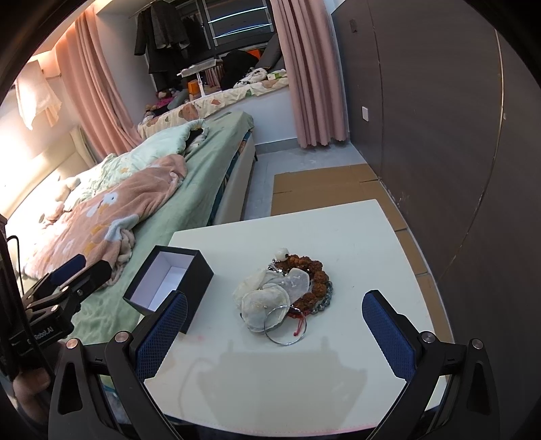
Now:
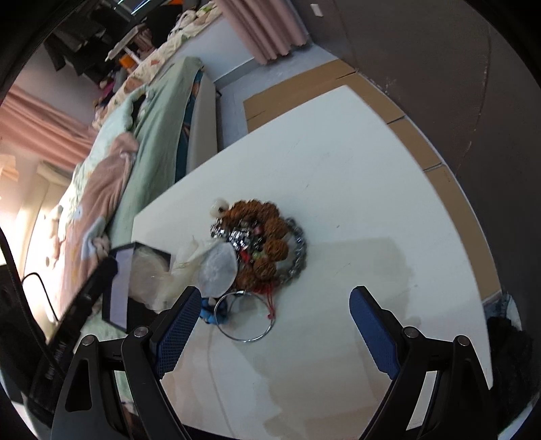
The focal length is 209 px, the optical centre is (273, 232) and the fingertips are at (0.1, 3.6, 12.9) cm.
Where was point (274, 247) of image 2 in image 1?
[320, 288]
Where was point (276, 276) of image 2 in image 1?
[312, 306]
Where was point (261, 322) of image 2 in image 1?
[289, 336]
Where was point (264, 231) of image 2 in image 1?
[314, 276]
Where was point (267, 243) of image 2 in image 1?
[316, 284]
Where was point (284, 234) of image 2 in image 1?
[324, 282]
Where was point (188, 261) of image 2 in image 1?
[253, 282]
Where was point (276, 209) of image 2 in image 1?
[321, 266]
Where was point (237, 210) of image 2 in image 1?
[297, 259]
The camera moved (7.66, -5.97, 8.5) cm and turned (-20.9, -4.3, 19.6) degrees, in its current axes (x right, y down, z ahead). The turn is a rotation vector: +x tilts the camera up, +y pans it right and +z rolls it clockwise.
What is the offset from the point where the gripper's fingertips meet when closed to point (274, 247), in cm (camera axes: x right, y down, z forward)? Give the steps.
Match in image 1: (320, 288)
Lens distortion: small
Without the rotation = (320, 288) rotated by (20.9, 4.3, -19.6) degrees = (339, 190)
Shift in x = 339 - 274 = 65 px
Pixels from centre = 339 - 273 = 66 px
Depth = (focal length * move right - pixels from centre * move ahead) / shift = (209 * 7.66 - 66 * 8.5) / 65 = (1600.94 - 561) / 65 = 1039.94 / 65 = 16.0 cm
Right of the camera = (x - centre x) * depth / focal length = (274 - 273) * 16.0 / 209 = 0.1 cm
Down from the camera = (y - centre y) * depth / focal length = (247 - 232) * 16.0 / 209 = 1.1 cm
From the fingertips = (right, down, depth) - fingertips = (0.1, 1.1, 16.0) - (0.1, 3.6, 12.9) = (0.0, -2.5, 3.1) cm
Between the fingers? no
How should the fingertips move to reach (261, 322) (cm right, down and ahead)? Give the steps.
Match in image 1: (289, 336)
Lens distortion: small
Without the rotation = (289, 336) rotated by (20.9, 4.3, -19.6) degrees = (321, 242)
Shift in y = 242 - 322 = -80 px
Pixels from centre = 242 - 232 = 10 px
Depth = (focal length * move down - pixels from centre * move ahead) / shift = (209 * (-5.97) - 10 * 8.5) / (-80) = (-1247.73 - 85) / (-80) = -1332.73 / (-80) = 16.7 cm
Right of the camera: about -1.1 cm
Down from the camera: about 7.7 cm
From the fingertips = (right, down, depth) - fingertips = (-1.1, 7.7, 16.7) - (0.1, 3.6, 12.9) = (-1.2, 4.1, 3.8) cm
Between the fingers? no
